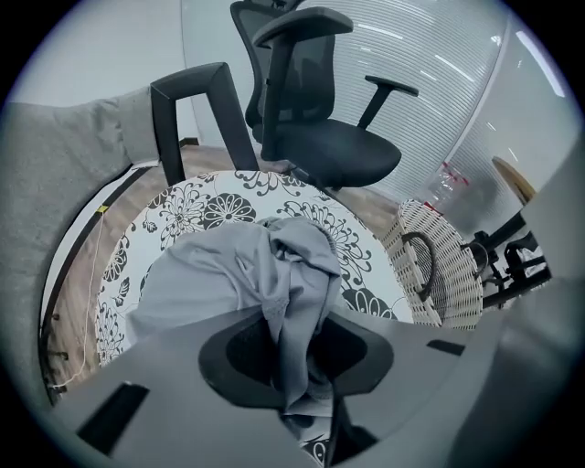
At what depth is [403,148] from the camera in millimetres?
699

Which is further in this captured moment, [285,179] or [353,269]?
[285,179]

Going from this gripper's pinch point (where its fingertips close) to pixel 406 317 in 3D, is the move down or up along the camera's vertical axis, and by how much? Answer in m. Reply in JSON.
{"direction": "down", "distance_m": 0.036}

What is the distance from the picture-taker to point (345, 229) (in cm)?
16.9

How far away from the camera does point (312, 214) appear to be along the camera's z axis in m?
0.179

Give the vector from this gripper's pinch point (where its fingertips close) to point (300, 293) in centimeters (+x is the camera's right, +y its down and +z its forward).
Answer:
(-0.3, -1.5, -2.1)

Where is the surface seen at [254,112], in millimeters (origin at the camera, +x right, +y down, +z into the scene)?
(-148, -485, 424)

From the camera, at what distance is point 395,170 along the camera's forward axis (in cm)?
83.9

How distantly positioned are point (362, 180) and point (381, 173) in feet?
0.334

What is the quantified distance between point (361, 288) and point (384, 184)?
3.860 feet

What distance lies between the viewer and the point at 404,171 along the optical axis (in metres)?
0.808

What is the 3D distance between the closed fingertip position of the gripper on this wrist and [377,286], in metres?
0.086

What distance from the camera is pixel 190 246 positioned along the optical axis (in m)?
0.107

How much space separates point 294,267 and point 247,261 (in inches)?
1.40

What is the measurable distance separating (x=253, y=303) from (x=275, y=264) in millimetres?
33

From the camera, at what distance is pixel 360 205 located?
926mm

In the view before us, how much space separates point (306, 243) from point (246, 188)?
0.139m

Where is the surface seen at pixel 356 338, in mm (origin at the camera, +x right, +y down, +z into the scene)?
(33, 53, 58)

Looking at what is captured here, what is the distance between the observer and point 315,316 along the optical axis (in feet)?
0.277

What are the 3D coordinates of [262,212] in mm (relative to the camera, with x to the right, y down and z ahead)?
(-38, -31, 174)

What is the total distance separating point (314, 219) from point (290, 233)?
80mm

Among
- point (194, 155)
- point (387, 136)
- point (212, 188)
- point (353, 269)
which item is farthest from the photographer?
point (194, 155)

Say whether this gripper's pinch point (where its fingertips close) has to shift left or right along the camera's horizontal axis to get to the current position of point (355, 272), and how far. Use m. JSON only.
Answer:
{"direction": "right", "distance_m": 0.059}

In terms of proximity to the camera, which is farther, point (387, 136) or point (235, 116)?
point (387, 136)

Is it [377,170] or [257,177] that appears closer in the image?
[257,177]

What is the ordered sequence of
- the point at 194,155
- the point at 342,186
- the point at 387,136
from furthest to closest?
the point at 194,155, the point at 387,136, the point at 342,186

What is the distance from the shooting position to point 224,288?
0.098 metres
